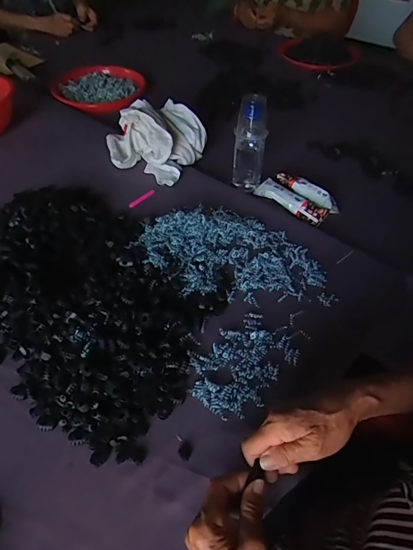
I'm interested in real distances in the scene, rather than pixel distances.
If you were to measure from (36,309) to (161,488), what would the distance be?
287 mm

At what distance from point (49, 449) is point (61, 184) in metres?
0.496

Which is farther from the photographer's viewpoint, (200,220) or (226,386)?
(200,220)

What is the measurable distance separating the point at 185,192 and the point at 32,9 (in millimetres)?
1342

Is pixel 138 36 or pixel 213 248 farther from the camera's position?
pixel 138 36

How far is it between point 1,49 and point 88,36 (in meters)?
0.326

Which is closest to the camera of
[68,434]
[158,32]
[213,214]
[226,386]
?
[68,434]

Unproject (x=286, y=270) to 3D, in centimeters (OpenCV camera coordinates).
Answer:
(13.3, -0.7, 63.7)

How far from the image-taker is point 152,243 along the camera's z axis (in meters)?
0.656

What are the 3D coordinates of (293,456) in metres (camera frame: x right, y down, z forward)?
(0.080, 0.168, 0.353)

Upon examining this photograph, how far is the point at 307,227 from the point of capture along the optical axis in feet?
2.358

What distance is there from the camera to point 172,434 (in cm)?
46.1

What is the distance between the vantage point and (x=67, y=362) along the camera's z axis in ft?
1.561

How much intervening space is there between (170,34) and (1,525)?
1.411 m

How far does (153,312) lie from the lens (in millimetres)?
541

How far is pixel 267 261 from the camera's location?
0.643 metres

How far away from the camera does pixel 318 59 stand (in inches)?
52.52

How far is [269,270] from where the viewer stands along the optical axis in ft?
2.079

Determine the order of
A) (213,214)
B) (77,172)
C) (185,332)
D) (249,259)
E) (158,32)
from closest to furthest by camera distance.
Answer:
(185,332), (249,259), (213,214), (77,172), (158,32)

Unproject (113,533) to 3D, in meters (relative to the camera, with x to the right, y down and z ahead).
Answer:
(-0.095, 0.266, 0.394)

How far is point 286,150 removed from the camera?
0.917 meters

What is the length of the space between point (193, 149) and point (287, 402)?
57.9 centimetres

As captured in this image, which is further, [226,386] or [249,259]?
[249,259]
